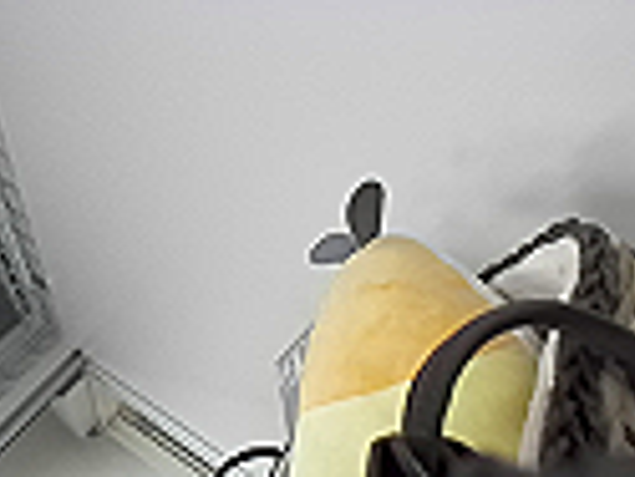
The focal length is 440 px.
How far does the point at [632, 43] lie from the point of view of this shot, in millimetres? 237 mm.
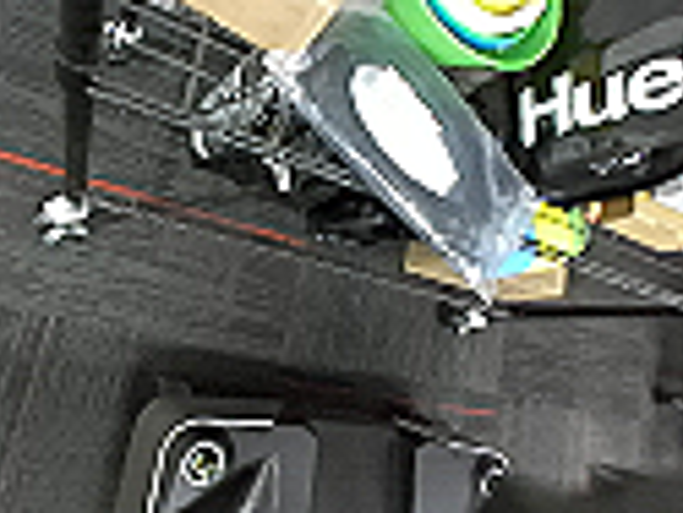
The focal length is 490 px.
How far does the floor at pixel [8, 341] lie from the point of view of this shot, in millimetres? 771 mm.
